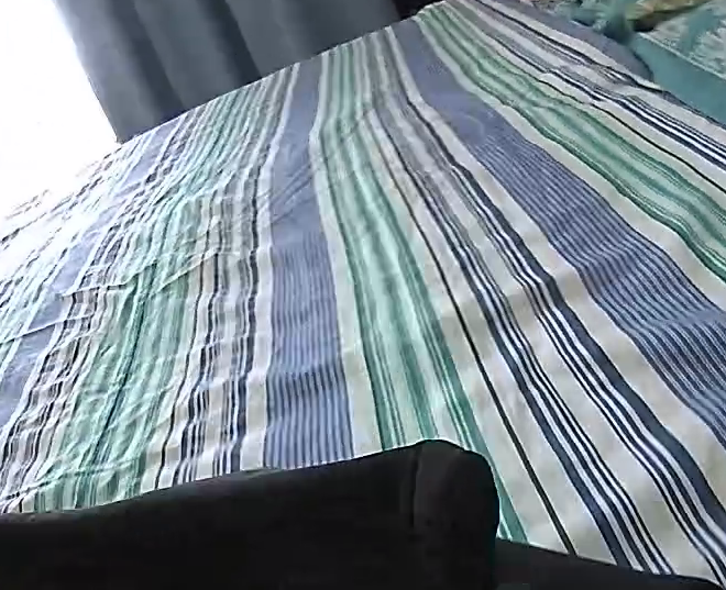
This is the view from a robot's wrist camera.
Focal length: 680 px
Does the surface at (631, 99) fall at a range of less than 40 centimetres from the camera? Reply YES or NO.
NO

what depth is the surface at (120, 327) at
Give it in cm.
In this image, the depth of the surface at (120, 327) is roughly 57.9 centimetres.

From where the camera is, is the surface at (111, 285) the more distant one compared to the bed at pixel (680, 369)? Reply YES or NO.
YES

